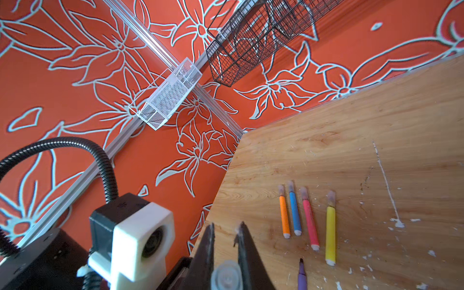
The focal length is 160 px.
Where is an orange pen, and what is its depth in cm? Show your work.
Position in the image: (286, 228)
Edge pixels: (280, 184), (287, 238)
Span in the image = sqrt((287 - 280)^2 + (238 - 184)^2) = 54 px
Real span: about 13.4 cm
Distance = focal length * real span / span in the image = 160 * 13.4 / 54 = 39.7 cm
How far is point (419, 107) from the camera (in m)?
0.346
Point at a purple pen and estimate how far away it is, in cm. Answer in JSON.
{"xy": [302, 276], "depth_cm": 30.7}
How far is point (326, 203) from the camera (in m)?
0.364
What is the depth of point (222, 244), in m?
0.511
